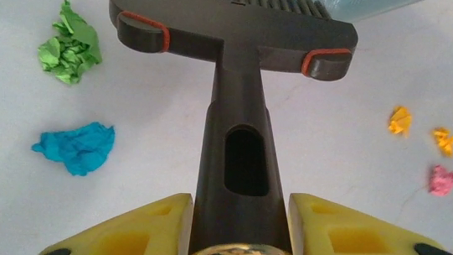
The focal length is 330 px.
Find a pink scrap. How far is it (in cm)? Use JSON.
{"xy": [443, 180], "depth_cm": 53.8}
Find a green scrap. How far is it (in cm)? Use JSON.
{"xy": [69, 53], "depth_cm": 30.1}
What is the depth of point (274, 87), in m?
0.430
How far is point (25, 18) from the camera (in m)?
0.306
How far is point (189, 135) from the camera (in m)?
0.365
